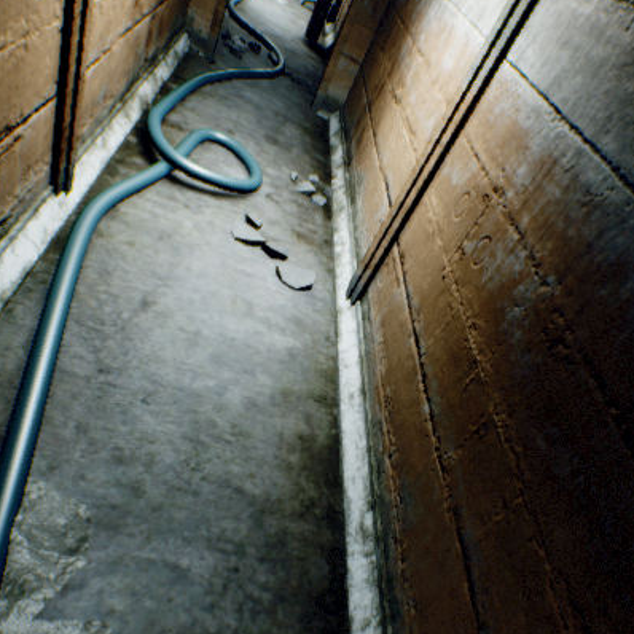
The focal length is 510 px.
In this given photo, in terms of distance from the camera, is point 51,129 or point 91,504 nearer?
point 91,504

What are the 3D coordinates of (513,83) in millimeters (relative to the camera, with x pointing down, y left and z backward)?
(-944, -820, -2174)

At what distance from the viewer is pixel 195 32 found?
18.4ft

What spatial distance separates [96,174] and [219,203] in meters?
0.76

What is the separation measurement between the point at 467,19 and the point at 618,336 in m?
2.46

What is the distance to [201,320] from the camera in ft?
8.84

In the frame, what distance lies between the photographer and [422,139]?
9.95 ft

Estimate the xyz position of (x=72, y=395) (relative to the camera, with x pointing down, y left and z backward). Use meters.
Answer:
(0.32, 0.95, -2.07)

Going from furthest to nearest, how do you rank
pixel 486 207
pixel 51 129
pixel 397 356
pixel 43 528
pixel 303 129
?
pixel 303 129 → pixel 51 129 → pixel 397 356 → pixel 486 207 → pixel 43 528

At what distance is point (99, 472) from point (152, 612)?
54 cm

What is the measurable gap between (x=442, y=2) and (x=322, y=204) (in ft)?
5.12

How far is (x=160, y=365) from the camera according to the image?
2359 millimetres

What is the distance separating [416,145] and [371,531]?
2.21m

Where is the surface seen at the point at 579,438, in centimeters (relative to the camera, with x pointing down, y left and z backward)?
(30, -64, -116)

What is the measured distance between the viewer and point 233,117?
4.91 meters

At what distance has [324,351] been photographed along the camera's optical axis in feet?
9.56

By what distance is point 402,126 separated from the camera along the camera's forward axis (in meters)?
3.52

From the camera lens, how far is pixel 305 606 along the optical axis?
5.73 feet

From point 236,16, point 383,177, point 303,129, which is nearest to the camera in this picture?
point 383,177

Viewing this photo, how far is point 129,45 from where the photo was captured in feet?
11.6

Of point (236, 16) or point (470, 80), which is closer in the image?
point (470, 80)

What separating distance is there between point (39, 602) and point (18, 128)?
1712mm
